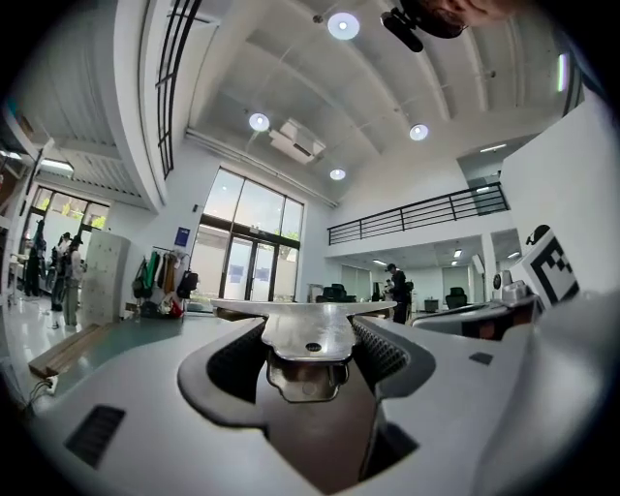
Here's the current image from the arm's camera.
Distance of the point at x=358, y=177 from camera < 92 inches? Nope
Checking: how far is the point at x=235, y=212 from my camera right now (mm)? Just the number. 4190
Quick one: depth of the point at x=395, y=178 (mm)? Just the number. 4458
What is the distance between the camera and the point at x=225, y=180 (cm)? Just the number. 401.3
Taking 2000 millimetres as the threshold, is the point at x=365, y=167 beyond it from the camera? Yep
